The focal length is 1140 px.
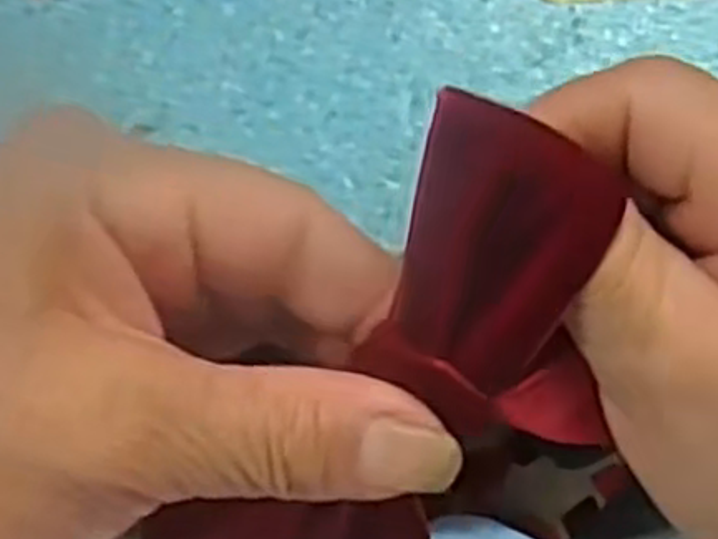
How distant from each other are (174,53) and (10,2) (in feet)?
0.140

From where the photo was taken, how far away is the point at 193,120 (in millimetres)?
295

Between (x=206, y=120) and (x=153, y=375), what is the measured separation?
12.9 centimetres

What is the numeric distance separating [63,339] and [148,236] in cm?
2.3

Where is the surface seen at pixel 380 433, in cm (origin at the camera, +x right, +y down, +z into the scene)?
(0.4, 2.7, 18.9)

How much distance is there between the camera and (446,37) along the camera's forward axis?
29.8cm

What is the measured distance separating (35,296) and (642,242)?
0.097 m

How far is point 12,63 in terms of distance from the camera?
29.8cm

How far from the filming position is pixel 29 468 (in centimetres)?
16.8

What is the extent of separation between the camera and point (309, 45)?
29.7 cm

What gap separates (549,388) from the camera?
0.203 m

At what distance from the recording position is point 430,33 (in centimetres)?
29.8

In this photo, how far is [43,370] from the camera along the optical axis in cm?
17.2

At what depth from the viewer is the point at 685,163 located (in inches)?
7.31

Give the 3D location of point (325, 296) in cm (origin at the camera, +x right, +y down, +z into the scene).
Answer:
(-0.6, 0.5, 20.3)

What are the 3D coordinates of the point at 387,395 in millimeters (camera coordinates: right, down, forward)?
(5, 21, 192)
